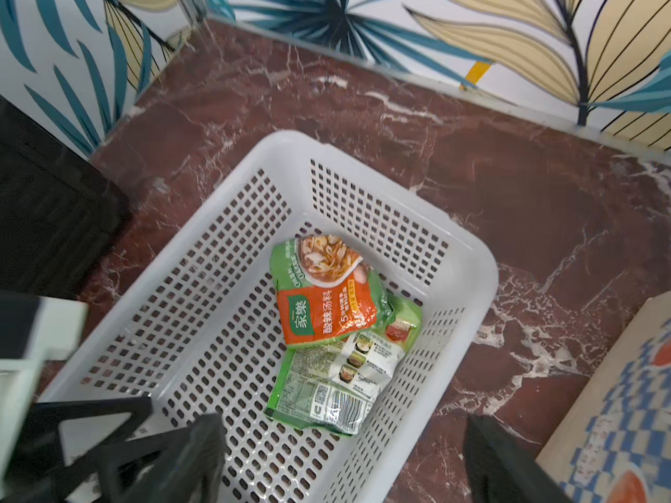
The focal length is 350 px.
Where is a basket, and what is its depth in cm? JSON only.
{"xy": [185, 344], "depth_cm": 38.6}
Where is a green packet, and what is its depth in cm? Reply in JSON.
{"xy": [334, 377], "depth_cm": 35.0}
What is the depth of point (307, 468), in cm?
34.4
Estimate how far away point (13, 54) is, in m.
0.462
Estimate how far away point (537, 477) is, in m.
0.069
